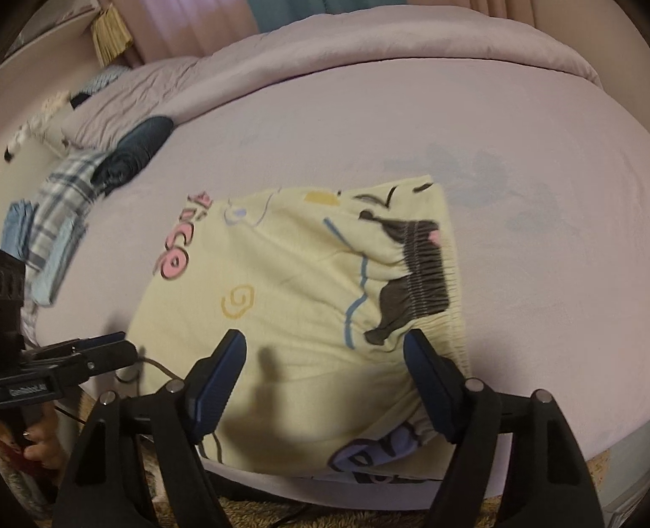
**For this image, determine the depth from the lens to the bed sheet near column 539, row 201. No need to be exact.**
6 in

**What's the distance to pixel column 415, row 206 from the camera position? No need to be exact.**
6 in

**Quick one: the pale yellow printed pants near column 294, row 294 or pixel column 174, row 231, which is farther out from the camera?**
Pixel column 174, row 231

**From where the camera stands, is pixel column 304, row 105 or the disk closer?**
No disk visible

